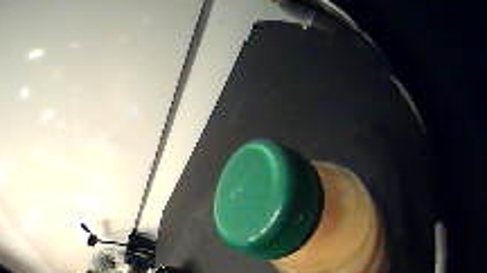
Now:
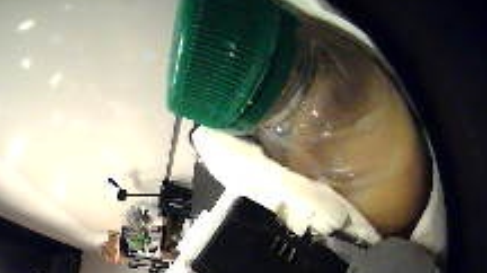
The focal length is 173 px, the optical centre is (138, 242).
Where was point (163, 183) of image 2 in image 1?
[131, 235]
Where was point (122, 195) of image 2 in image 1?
[93, 241]
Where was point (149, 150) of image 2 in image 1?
[124, 202]
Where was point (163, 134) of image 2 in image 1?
[138, 189]
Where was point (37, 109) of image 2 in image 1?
[29, 149]
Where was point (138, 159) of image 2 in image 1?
[111, 209]
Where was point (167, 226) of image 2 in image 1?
out of view
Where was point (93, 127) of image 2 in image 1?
[76, 176]
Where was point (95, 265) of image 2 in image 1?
out of view
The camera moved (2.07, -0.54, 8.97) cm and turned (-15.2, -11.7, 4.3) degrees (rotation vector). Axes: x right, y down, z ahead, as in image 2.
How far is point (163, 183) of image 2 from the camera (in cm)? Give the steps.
In image 1: (131, 235)
Lens distortion: small
Without the rotation = (131, 235) rotated by (15.2, 11.7, -4.3) degrees = (165, 186)
Parallax in y = 186 - 183 = 3 px, too small to triangulate
Depth by eye ≈ 125.8 cm
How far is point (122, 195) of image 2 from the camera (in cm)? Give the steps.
In image 1: (93, 241)
Lens distortion: small
Without the rotation = (93, 241) rotated by (15.2, 11.7, -4.3) degrees = (127, 197)
Parallax in x = 127 - 122 = 5 px, too small to triangulate
Depth by eye ≈ 133.7 cm
